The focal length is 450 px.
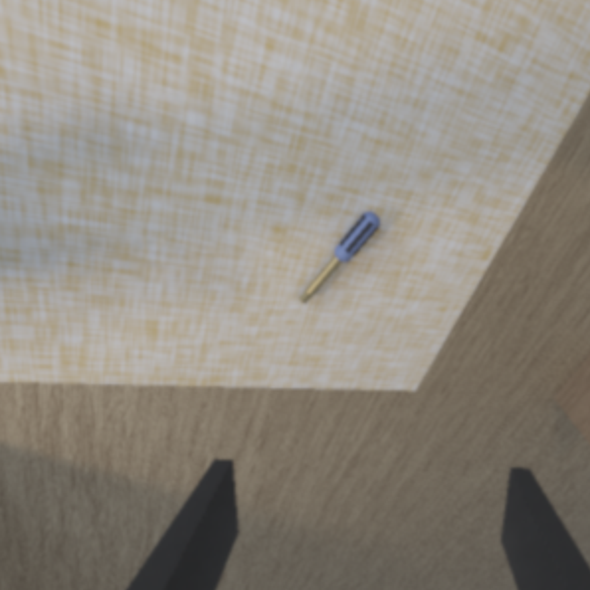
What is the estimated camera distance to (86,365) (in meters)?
0.401

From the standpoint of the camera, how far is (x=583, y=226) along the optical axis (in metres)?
1.268

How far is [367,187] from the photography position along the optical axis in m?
0.345

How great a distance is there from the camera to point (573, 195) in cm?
119.3

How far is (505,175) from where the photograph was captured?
14.08 inches

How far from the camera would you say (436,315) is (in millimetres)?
440

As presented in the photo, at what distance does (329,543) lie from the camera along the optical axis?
2196 millimetres

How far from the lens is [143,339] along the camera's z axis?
39.5cm

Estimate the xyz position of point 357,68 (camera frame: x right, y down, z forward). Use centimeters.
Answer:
(4.5, -14.5, 29.6)

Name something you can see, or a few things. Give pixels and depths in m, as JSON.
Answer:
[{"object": "screwdriver", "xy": [345, 250], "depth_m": 0.358}]

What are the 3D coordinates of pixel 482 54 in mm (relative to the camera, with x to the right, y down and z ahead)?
(132, -164, 300)
